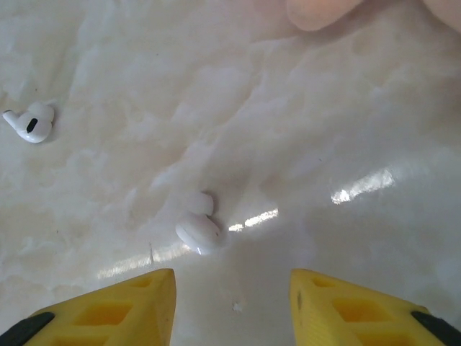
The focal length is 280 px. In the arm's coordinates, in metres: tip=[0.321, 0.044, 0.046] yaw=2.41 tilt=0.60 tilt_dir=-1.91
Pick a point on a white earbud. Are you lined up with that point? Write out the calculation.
White earbud: at (198, 229)
Going straight down, the gripper lands at: (252, 261)
Gap right in the picture ≈ -0.023 m
Gap up in the picture ≈ 0.015 m
Picture right, in the arm's axes = (cos(yaw), sin(yaw)) = (cos(2.41), sin(2.41)) = (-0.744, 0.668)
Picture up, in the arm's axes = (-sin(yaw), cos(yaw)) = (-0.668, -0.744)
Move = gap right × picture right + gap up × picture up = -0.023 × (-0.744, 0.668) + 0.015 × (-0.668, -0.744) = (0.007, -0.027) m
Goal = tip + move = (0.321, 0.044) + (0.007, -0.027) = (0.328, 0.017) m
Length of the move = √(0.007² + (-0.027)²) = 0.028 m
Lined up (within 0.02 m)? 0.028 ≥ 0.02, so no
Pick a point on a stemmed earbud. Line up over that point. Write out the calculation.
Stemmed earbud: at (30, 124)
Going straight down, the gripper lands at: (252, 261)
Gap right in the picture ≈ -0.111 m
Gap up in the picture ≈ 0.068 m
Picture right, in the arm's axes = (cos(yaw), sin(yaw)) = (cos(2.41), sin(2.41)) = (-0.744, 0.668)
Picture up, in the arm's axes = (-sin(yaw), cos(yaw)) = (-0.668, -0.744)
Move = gap right × picture right + gap up × picture up = -0.111 × (-0.744, 0.668) + 0.068 × (-0.668, -0.744) = (0.037, -0.125) m
Goal = tip + move = (0.321, 0.044) + (0.037, -0.125) = (0.358, -0.081) m
Length of the move = √(0.037² + (-0.125)²) = 0.130 m
Lined up before the move (within 0.02 m)? 0.130 ≥ 0.02, so no
